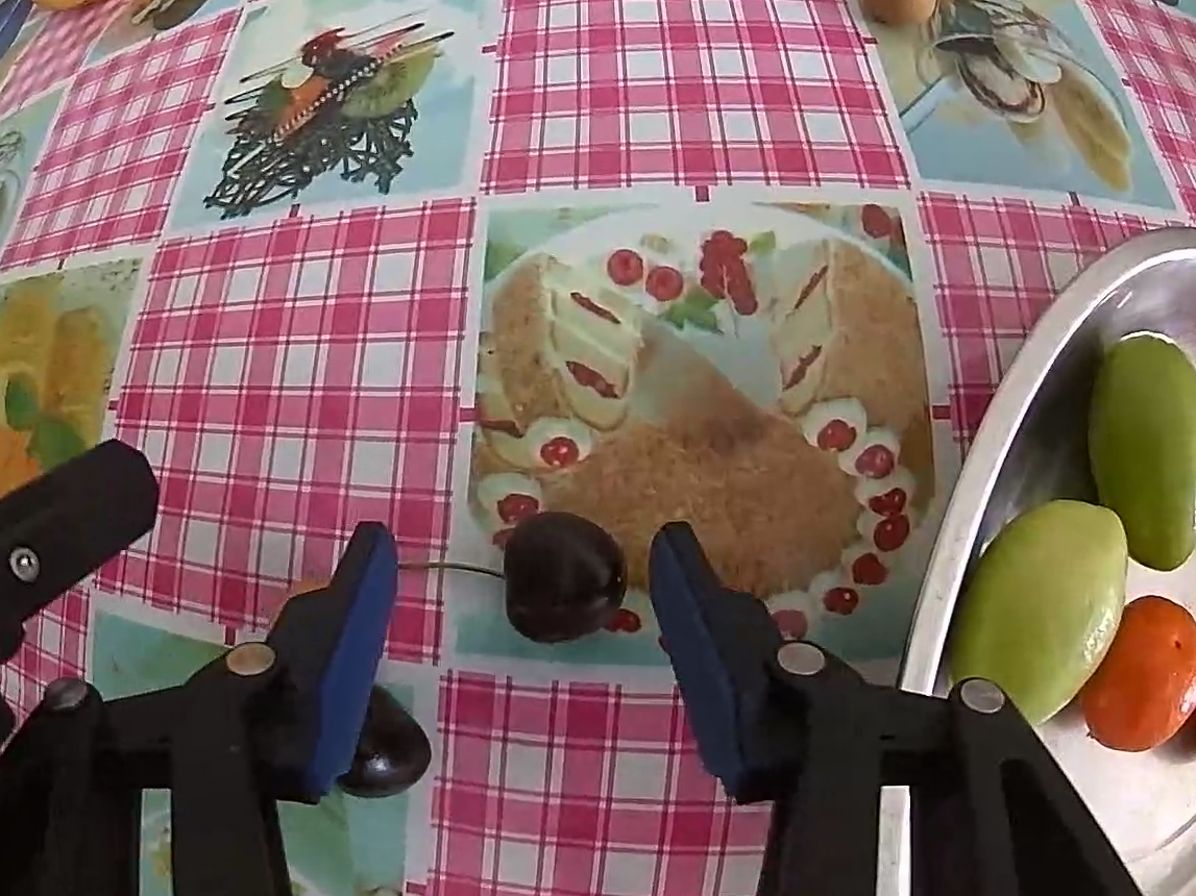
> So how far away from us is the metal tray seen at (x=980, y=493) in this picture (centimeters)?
9.5 cm
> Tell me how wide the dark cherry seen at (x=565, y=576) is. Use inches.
1.0 in
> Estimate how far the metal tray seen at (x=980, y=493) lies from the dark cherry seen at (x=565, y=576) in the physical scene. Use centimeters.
8.3 cm
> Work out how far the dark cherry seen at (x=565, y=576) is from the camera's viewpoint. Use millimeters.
121 mm
